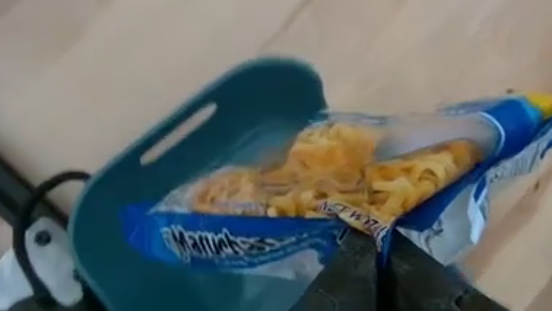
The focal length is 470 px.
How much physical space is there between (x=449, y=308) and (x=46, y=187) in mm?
286

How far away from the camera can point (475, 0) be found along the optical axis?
0.301 meters

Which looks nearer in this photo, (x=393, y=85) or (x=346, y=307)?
(x=346, y=307)

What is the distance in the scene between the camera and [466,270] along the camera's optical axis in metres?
0.290

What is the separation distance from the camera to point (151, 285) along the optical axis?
27.0 cm

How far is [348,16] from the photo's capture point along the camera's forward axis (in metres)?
0.306

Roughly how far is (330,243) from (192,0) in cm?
24.7

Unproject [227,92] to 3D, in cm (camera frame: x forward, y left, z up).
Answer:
(26.3, 2.6, 3.4)

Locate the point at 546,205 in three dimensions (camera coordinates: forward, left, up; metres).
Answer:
(0.288, -0.176, -0.032)

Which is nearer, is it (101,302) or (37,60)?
(101,302)

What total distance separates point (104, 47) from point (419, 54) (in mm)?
201

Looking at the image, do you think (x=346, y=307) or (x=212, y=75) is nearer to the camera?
(x=346, y=307)

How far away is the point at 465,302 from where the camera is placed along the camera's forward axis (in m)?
0.063

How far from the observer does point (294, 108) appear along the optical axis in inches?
11.35

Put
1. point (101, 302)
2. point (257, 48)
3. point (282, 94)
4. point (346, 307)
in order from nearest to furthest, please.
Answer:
point (346, 307), point (101, 302), point (282, 94), point (257, 48)

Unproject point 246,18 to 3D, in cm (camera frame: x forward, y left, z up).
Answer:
(31.0, 1.8, 8.8)

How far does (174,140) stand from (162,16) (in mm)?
89

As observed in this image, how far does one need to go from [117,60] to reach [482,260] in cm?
26.5

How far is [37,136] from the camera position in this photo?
1.027 feet

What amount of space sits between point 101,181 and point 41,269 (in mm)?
86

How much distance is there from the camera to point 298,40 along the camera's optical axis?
307 millimetres

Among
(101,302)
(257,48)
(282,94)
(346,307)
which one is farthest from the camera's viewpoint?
(257,48)

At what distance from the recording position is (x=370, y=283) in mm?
72
